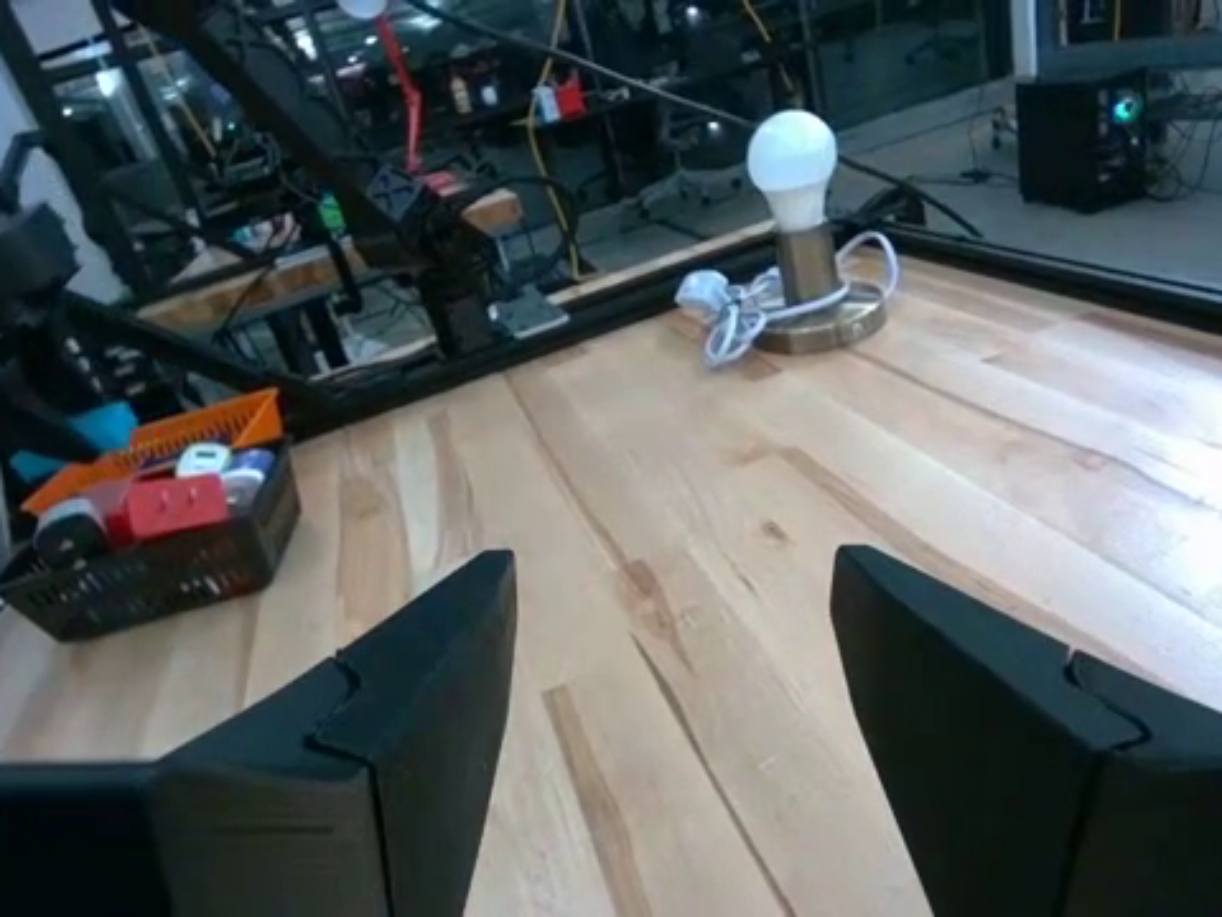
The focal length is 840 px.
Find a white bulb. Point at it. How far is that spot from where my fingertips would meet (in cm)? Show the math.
Where the fingertips would meet: at (695, 594), depth ~ 10.9 cm
White bulb: at (790, 149), depth ~ 57.3 cm
Forward = object depth - fingertip depth = 57.3 - 10.9 = 46.4 cm
Right of the fingertips ~ 11.1 cm
Down from the fingertips ~ -22.7 cm
Distance = sqrt(forward**2 + right**2 + down**2) = sqrt(46.4**2 + 11.1**2 + (-22.7)**2) = 52.8 cm
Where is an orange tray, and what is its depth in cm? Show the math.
Pixel: (243, 421)
Opposite edges: (43, 484), (279, 410)
Size in the image = sqrt((279 - 43)**2 + (484 - 410)**2) = 247 px
True size ~ 16.6 cm
Depth = focal length * true size / size in the image = 840 * 16.6 / 247 = 56.5 cm
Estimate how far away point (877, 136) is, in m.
4.599
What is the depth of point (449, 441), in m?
0.604
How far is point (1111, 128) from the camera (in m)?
2.992
